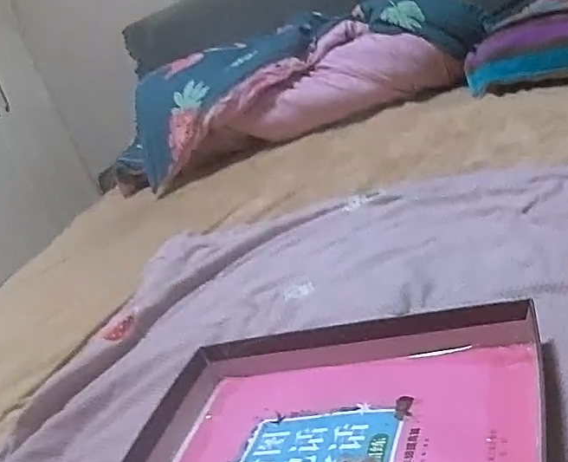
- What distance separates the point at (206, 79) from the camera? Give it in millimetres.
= 1415
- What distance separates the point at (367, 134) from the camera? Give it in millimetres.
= 1161
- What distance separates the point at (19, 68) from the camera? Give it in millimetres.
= 2672
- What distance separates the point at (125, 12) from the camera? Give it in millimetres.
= 2496
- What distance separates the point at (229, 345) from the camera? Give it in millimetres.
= 480
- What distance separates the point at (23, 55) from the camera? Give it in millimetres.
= 2706
